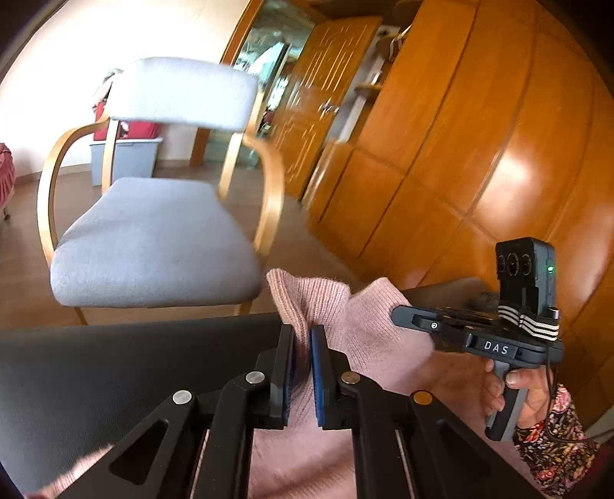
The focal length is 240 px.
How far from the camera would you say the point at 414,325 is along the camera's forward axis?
0.587ft

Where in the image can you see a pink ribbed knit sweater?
(368, 325)

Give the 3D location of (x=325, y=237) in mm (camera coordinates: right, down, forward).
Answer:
(150, -204, 1596)

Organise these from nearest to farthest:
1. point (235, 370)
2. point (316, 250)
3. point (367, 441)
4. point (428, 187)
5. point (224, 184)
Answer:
point (367, 441)
point (235, 370)
point (224, 184)
point (428, 187)
point (316, 250)

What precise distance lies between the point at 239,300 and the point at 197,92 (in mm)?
614

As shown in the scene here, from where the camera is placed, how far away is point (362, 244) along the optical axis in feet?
4.541

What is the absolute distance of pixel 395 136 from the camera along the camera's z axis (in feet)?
3.569

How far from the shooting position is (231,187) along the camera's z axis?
191.2cm

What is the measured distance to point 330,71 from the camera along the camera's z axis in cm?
159.9

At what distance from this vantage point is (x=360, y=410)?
62 mm

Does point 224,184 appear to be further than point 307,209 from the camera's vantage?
No

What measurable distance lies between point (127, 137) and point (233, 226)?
4.635 feet

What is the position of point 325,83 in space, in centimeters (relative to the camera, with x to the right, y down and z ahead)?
(20.9, -168.4, 167.2)

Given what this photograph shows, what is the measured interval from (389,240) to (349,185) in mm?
431

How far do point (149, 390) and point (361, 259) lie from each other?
4.419 feet

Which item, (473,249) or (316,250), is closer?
(473,249)

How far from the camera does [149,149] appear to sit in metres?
1.264

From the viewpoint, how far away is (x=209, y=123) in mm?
578
